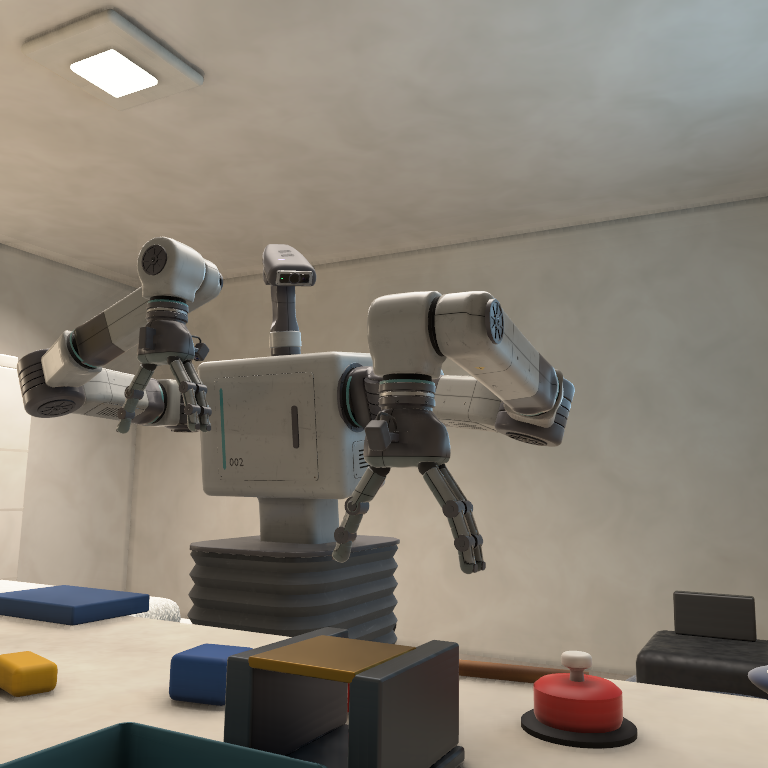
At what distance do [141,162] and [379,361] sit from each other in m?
3.505

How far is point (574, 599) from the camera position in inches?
169.24

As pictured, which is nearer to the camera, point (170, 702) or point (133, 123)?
point (170, 702)

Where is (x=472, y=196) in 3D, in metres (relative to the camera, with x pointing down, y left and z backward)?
(-1.083, -0.511, -4.181)

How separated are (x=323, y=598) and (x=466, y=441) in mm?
3510

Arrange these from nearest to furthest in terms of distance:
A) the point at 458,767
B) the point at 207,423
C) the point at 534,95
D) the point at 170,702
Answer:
the point at 458,767
the point at 170,702
the point at 207,423
the point at 534,95

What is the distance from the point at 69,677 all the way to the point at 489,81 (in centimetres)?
281.7

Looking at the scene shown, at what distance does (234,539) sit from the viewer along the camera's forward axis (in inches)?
59.76

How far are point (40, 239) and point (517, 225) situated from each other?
3.270 metres

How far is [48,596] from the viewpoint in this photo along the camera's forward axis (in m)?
1.209

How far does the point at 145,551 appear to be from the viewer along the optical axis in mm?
5915

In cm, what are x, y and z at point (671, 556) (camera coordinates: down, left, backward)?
(97.3, -162.2, -408.6)

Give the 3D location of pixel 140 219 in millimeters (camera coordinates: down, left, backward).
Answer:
(-1052, 1557, -4630)

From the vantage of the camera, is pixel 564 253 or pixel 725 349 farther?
pixel 564 253

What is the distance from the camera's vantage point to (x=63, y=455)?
18.031 feet

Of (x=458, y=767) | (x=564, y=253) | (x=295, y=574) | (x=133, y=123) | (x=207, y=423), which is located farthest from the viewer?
(x=564, y=253)

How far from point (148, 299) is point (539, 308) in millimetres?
3827

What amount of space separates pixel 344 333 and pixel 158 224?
147.9 cm

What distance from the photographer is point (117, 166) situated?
3866 mm

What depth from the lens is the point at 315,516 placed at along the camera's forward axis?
4.708 ft

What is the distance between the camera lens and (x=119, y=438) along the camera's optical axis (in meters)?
5.982

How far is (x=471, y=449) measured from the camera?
472.7 centimetres

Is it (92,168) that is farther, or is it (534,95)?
(92,168)
